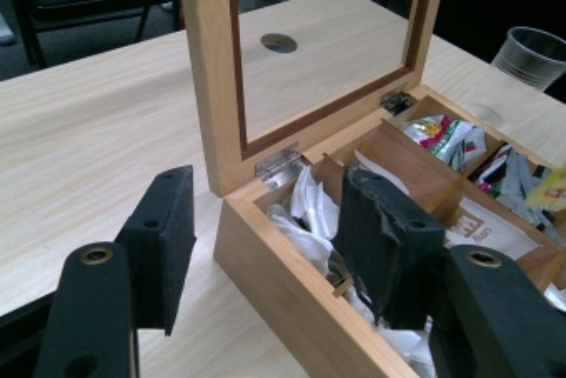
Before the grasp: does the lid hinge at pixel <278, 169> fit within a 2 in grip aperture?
Yes.
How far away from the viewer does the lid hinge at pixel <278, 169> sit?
Estimated at 9.1 in.
